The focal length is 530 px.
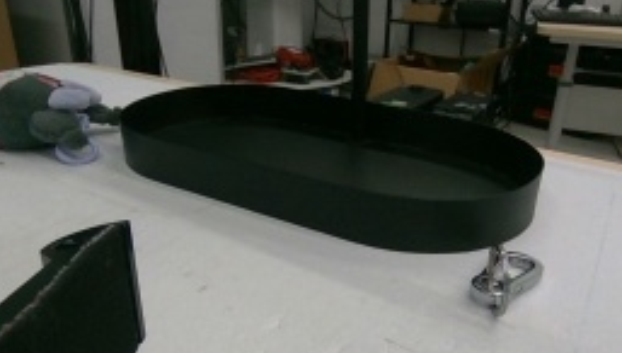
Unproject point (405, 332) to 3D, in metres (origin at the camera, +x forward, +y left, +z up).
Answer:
(0.200, -0.037, -0.061)

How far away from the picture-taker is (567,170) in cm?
37.0

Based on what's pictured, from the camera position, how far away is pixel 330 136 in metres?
0.422

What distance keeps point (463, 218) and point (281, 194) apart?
96 millimetres

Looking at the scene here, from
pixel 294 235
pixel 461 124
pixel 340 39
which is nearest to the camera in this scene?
pixel 294 235

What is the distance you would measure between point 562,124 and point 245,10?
1.956 metres

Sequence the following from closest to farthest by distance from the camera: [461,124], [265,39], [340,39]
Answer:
[461,124], [265,39], [340,39]

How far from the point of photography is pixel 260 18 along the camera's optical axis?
3.086 meters

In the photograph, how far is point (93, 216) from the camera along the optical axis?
293 mm

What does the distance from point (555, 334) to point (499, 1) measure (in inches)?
119.01

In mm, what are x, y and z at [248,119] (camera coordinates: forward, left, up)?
(457, 53, 48)

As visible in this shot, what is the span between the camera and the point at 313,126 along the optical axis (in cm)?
43.5

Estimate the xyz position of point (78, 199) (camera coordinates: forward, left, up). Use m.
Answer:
(0.313, 0.136, -0.014)

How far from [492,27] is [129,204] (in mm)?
2909

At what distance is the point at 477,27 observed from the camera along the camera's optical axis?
9.564 ft

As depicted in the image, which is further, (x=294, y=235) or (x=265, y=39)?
(x=265, y=39)

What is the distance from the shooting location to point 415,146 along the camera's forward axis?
394 millimetres

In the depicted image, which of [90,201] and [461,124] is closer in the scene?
[90,201]

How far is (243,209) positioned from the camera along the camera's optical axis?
0.304m

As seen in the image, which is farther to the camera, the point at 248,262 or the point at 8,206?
the point at 8,206

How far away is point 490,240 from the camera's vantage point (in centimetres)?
26.4

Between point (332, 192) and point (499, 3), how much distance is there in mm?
2935
